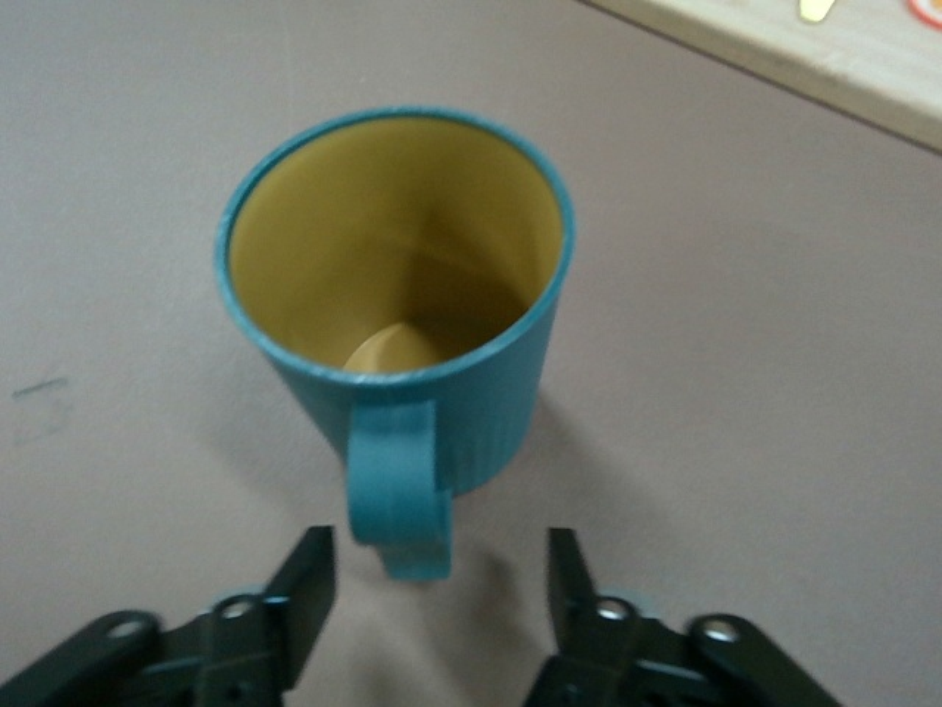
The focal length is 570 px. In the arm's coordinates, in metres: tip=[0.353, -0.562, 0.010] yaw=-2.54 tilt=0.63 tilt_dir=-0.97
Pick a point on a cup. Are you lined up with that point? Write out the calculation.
Cup: pixel (395, 287)
Where the gripper would land if it went straight down: (439, 575)
Error right in the image ≈ -0.017 m
Error up in the image ≈ 0.100 m
Image right, in the arm's axes = (cos(yaw), sin(yaw)) = (cos(-2.54), sin(-2.54)) = (-0.824, -0.566)
Image up, in the arm's axes = (-sin(yaw), cos(yaw)) = (0.566, -0.824)
Move = error right × image right + error up × image up = -0.017 × (-0.824, -0.566) + 0.100 × (0.566, -0.824) = (0.071, -0.073) m
Target = tip + move = (0.353, -0.562) + (0.071, -0.073) = (0.424, -0.635) m
Distance to move = √(0.071² + (-0.073)²) = 0.102 m
Lined up (within 0.02 m)? 0.102 ≥ 0.02, so no
